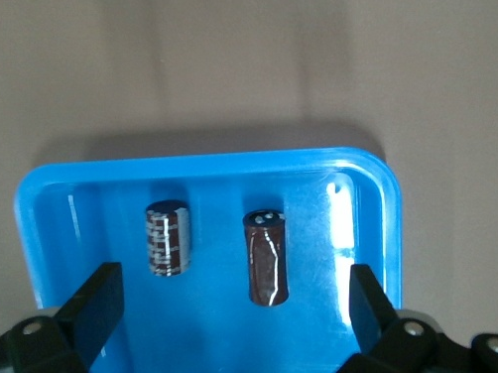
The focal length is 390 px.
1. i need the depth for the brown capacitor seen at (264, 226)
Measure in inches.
9.9 in
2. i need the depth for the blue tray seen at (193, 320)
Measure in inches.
12.1 in
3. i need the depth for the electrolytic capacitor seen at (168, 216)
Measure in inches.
10.2 in
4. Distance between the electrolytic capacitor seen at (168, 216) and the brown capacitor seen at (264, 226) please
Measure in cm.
6.5 cm
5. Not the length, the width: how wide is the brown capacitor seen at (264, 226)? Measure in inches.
1.0 in
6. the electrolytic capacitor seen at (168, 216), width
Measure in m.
0.027 m
